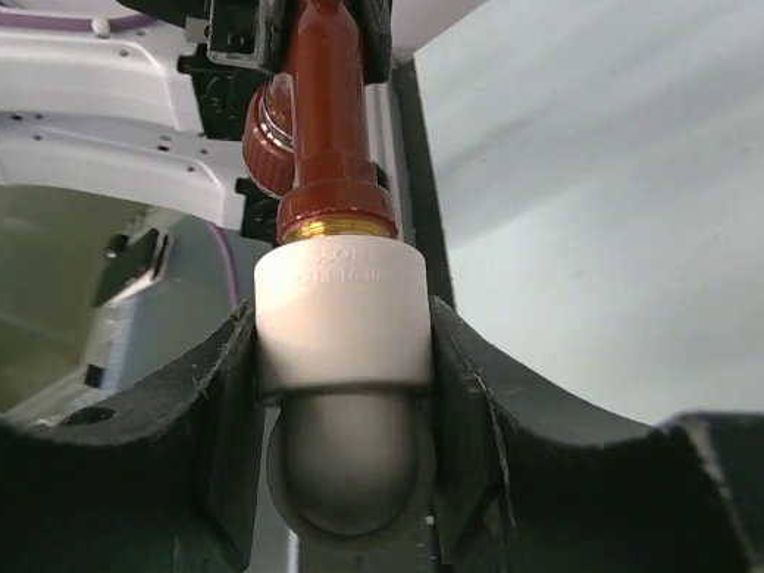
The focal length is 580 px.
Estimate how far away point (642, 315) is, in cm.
34.7
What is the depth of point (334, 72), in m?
0.14
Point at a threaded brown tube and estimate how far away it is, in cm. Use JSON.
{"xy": [334, 184], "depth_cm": 12.8}
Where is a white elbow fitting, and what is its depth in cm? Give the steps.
Position in the image: (343, 309)
Opposite edges: (340, 235), (349, 545)
Size in the image = √((349 - 340)² + (545 - 235)²) = 310 px
Actual size ≈ 5.9 cm
Distance = focal length × actual size / size in the image = 580 × 5.9 / 310 = 11.0 cm
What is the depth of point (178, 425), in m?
0.07
